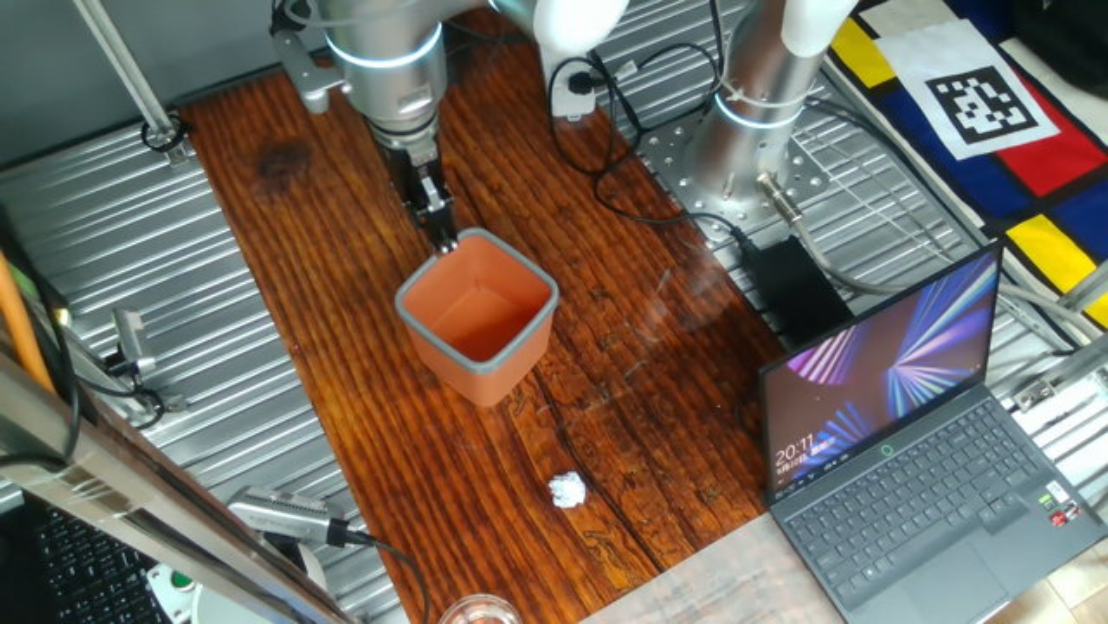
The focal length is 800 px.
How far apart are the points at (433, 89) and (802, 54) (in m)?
0.485
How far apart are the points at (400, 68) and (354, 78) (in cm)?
4.5
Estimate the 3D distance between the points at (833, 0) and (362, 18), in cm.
54.5
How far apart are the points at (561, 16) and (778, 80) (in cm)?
48.2
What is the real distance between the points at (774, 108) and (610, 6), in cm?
47.8
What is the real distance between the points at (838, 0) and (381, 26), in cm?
54.1
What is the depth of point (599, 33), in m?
0.657
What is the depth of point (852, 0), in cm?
91.9
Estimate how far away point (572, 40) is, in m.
0.639
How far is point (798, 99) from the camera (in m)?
1.052
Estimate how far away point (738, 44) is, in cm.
100.8
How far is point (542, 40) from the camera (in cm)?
64.0
